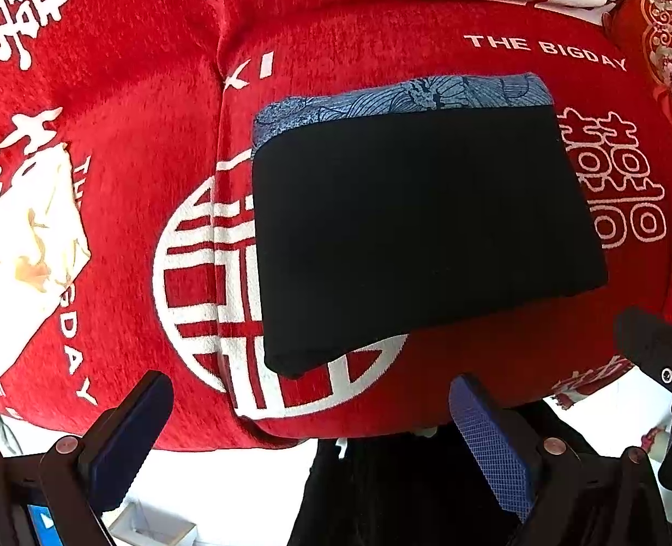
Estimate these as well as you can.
From where the picture was taken, the red sofa seat cushion at [499, 36] is about 31 cm away.
The folded blue patterned cloth at [412, 93] lies at roughly 21 cm from the camera.
The scene depth at point [341, 151] is 22 cm.
